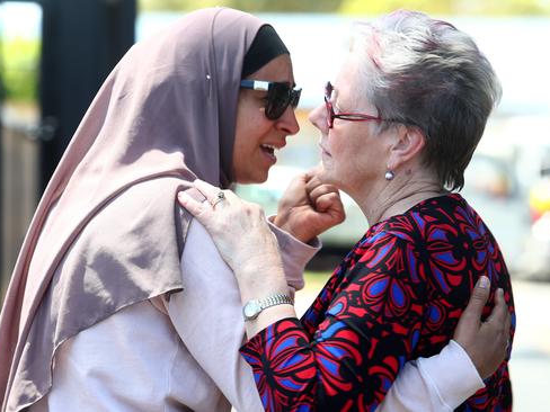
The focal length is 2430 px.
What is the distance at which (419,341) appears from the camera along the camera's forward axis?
4300 mm

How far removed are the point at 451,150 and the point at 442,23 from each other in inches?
9.4

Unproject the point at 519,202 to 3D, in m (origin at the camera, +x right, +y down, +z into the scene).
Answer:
(3.10, -0.05, 30.87)

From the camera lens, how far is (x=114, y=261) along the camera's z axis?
4.41 m

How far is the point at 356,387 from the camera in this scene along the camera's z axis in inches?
162

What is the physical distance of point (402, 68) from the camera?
4374 mm

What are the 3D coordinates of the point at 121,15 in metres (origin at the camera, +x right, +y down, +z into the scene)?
(-0.51, -0.63, 8.03)

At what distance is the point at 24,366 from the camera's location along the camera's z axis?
452 centimetres

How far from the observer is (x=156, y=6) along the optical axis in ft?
220

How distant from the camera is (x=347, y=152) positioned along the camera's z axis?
181 inches

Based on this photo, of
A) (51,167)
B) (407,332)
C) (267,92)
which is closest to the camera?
(407,332)

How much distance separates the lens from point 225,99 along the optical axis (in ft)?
16.0

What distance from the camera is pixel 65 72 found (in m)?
8.15

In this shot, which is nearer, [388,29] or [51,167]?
[388,29]

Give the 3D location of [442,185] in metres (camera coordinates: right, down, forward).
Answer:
(0.32, -0.04, 4.60)

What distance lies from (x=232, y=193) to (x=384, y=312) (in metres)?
0.57

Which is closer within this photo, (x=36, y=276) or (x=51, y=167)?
(x=36, y=276)

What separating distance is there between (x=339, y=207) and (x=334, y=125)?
893mm

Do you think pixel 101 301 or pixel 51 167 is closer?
pixel 101 301

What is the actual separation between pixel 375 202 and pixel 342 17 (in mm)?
36700

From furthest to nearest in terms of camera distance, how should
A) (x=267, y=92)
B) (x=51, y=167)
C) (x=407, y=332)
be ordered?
(x=51, y=167) > (x=267, y=92) > (x=407, y=332)

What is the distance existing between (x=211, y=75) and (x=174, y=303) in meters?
0.61

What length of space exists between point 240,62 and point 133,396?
83cm
